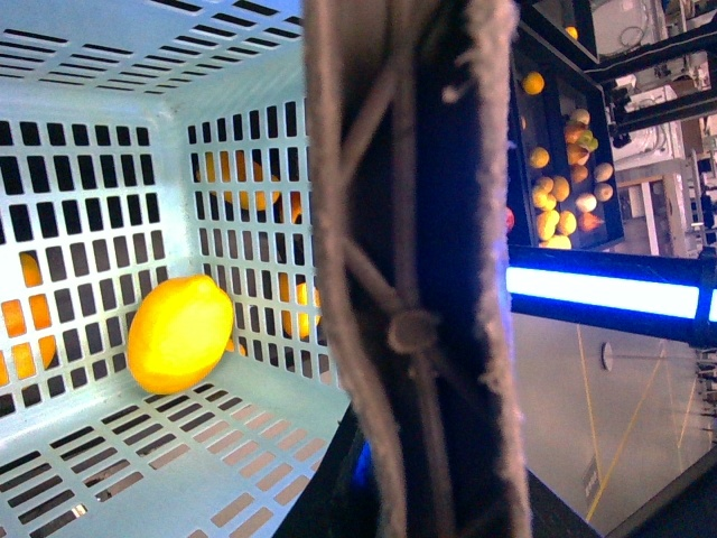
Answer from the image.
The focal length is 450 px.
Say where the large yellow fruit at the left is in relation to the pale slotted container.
The yellow fruit is inside the pale slotted container.
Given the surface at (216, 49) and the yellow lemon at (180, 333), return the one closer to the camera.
That's the surface at (216, 49).
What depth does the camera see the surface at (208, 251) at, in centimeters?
Maybe 33.6 centimetres.
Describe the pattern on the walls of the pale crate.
The crate walls have rows of small rectangular slots forming a grid.
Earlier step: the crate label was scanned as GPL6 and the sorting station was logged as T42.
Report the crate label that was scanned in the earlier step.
The crate label was scanned as GPL6.
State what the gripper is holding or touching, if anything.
Nothing that can be seen.
